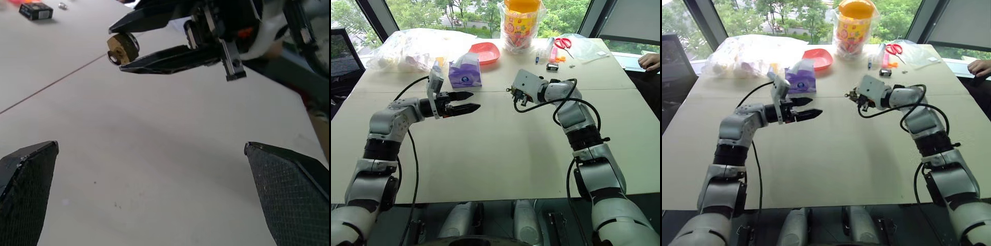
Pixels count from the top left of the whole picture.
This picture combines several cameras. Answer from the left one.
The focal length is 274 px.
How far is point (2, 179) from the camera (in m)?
0.068
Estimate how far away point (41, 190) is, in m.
0.083
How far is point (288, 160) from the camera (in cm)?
7.5
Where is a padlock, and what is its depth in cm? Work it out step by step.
Pixel: (122, 46)
Edges: (108, 49), (140, 48)
Apparent size = √((140 - 108)² + (49 - 48)²) = 32 px
True size ≈ 2.6 cm
Distance from the camera = focal length · true size / apparent size = 274 · 2.6 / 32 = 22.3 cm
